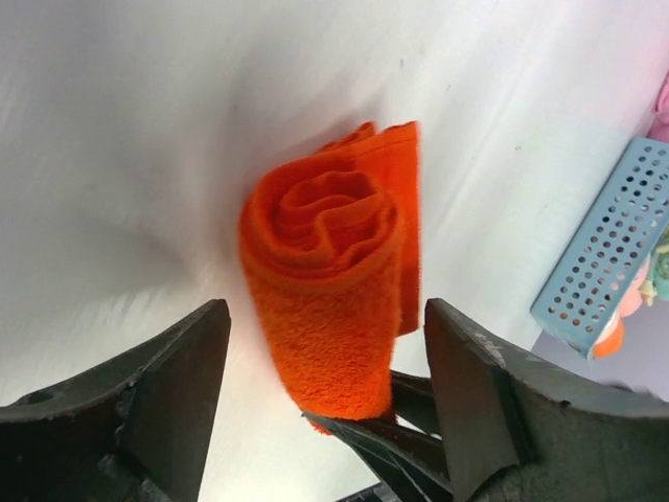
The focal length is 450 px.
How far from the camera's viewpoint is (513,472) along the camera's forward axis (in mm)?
78

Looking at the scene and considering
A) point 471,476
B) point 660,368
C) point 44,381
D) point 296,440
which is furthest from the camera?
point 660,368

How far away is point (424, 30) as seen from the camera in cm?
18.5

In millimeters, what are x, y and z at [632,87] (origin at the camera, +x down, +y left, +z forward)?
(-174, -317, 479)

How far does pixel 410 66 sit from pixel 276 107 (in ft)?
0.233

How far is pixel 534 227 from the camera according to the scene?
432 mm

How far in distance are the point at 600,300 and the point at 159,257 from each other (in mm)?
557

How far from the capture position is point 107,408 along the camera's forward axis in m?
0.068

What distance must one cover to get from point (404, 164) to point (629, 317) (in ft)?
2.444

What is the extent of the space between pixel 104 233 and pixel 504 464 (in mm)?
111

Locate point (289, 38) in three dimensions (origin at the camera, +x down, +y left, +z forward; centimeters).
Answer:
(-6.5, 1.4, 13.8)

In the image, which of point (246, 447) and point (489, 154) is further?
point (489, 154)

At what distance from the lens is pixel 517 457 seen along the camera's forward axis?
0.076 meters

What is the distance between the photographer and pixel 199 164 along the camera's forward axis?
13.5 cm

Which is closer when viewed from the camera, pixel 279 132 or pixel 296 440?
pixel 279 132

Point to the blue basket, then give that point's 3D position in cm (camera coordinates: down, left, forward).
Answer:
[612, 235], at (-1.9, -34.6, 56.2)

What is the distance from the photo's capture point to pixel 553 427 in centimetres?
6.4

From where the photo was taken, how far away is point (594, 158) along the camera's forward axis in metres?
0.487
